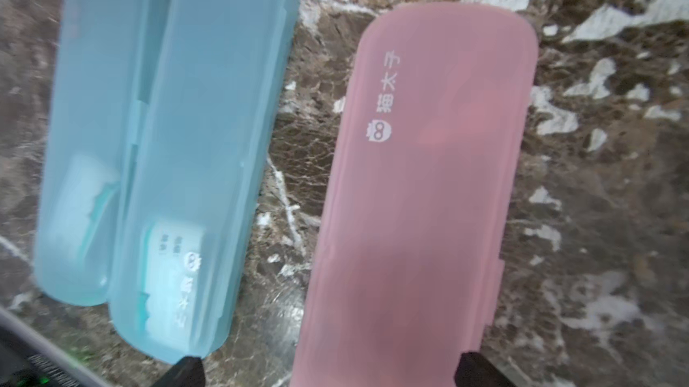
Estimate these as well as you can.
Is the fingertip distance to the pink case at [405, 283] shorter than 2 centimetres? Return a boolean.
false

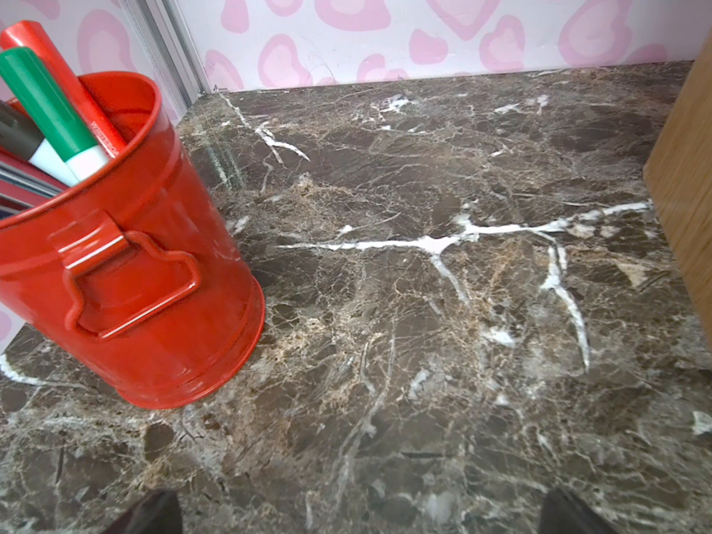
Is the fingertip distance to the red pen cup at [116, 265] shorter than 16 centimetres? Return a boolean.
true

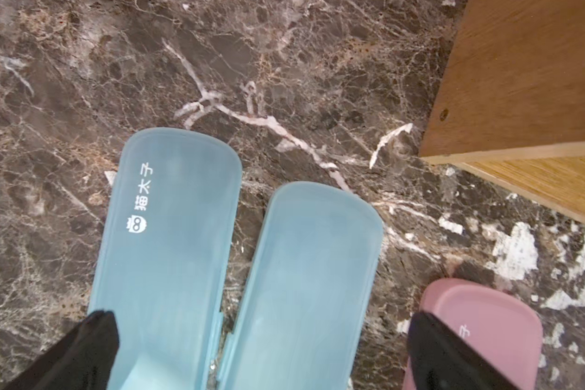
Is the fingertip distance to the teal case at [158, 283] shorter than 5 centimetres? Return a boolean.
false

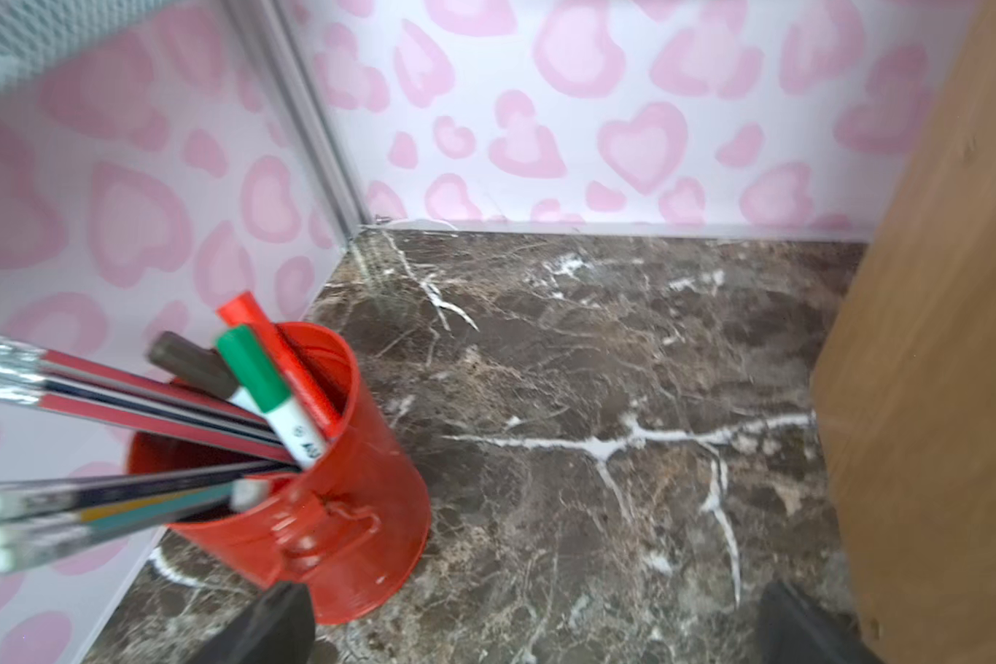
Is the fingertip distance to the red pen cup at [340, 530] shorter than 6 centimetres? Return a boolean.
false

